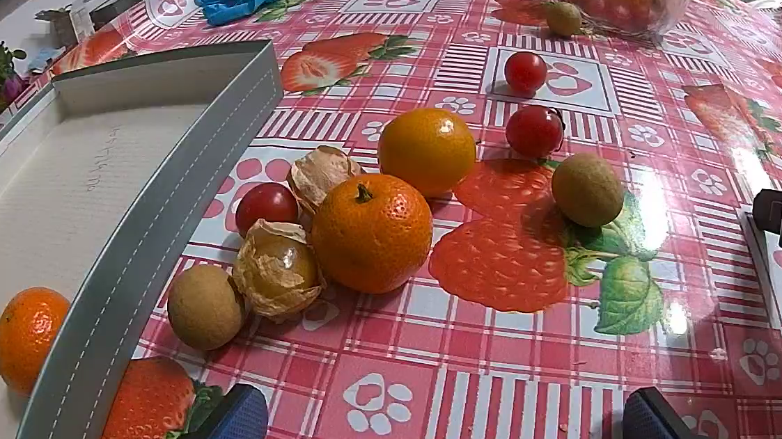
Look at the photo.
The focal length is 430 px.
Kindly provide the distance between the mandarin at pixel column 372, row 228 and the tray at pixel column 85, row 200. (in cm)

16.9 centimeters or so.

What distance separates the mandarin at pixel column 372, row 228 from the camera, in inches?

About 4.6 inches.

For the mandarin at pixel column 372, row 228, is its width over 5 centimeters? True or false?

False

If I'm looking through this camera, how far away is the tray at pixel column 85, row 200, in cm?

Depth: 16.0 centimeters.

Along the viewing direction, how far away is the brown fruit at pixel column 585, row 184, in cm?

It's roughly 14.0 centimeters from the lens.

